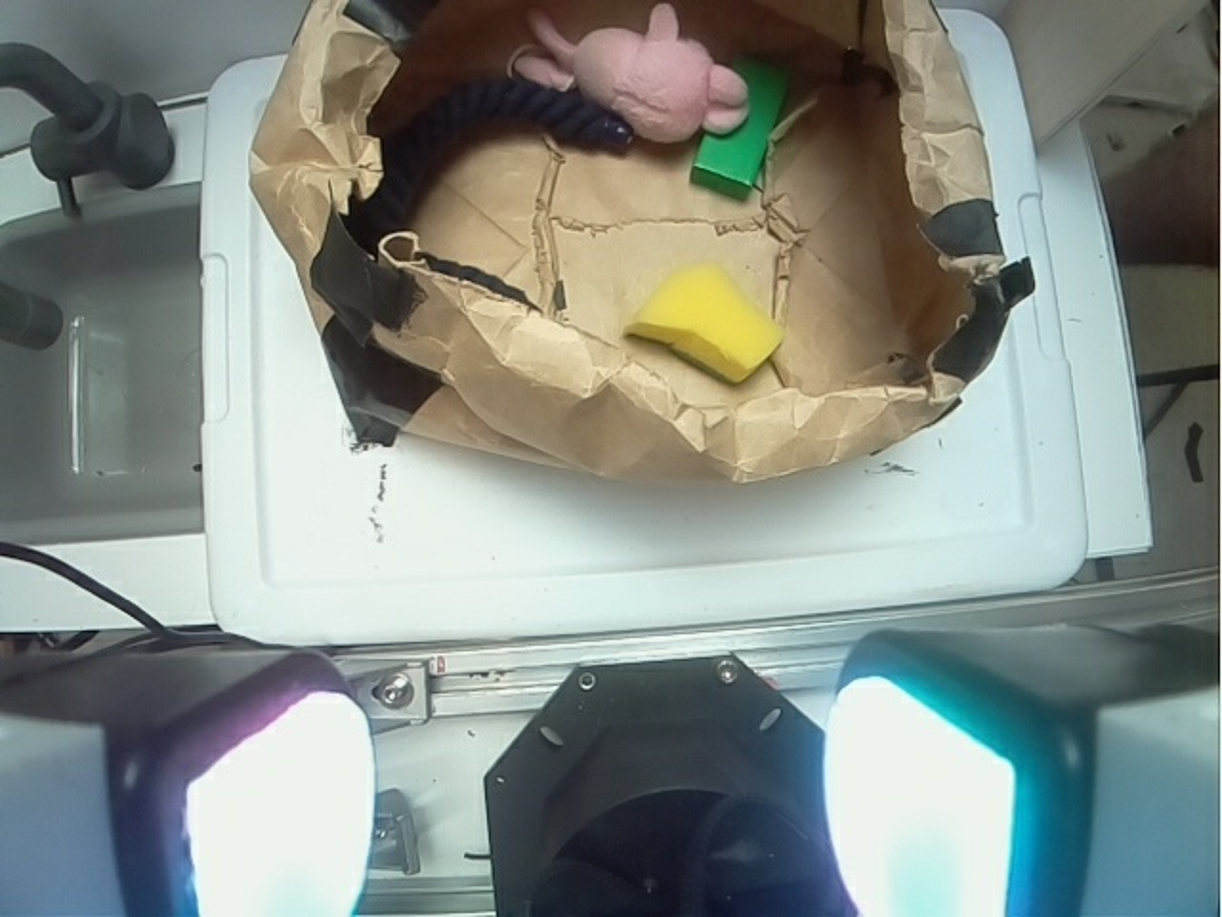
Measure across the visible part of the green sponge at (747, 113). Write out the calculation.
True size ~ 6.5 cm
Edge pixels: (718, 192), (767, 63)
Apparent size = sqrt((767 - 718)**2 + (192 - 63)**2) = 138 px
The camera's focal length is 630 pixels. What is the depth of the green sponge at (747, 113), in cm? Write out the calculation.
Distance from the camera = focal length * true size / apparent size = 630 * 6.5 / 138 = 29.7 cm
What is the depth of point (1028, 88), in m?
0.287
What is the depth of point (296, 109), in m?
0.204
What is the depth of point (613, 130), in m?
0.293
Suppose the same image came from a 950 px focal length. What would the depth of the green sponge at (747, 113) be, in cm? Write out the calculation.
Distance from the camera = focal length * true size / apparent size = 950 * 6.5 / 138 = 44.7 cm
